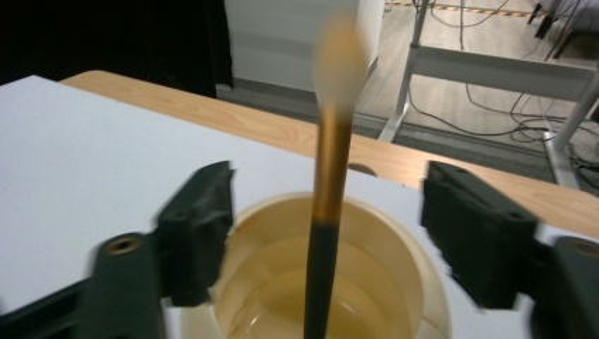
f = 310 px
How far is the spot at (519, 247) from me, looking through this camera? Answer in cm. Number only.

6.6

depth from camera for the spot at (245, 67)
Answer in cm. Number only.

181.8

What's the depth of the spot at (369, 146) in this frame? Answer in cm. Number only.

38.7

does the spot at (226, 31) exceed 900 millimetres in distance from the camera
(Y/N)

Y

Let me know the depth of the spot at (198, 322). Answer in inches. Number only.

3.4

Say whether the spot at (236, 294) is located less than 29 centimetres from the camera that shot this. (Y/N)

Y

